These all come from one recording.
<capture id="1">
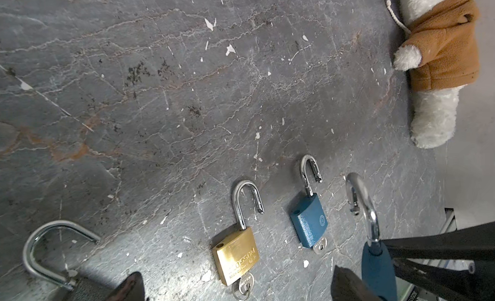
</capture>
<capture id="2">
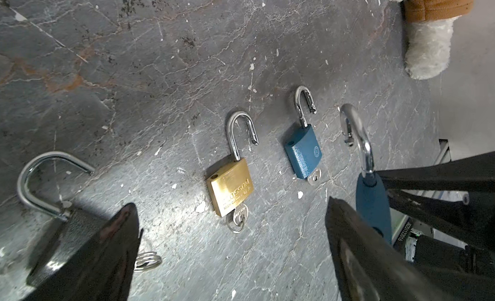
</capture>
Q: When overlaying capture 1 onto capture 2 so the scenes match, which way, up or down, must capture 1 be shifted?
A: up
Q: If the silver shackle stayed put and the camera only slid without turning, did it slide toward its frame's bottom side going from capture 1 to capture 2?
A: yes
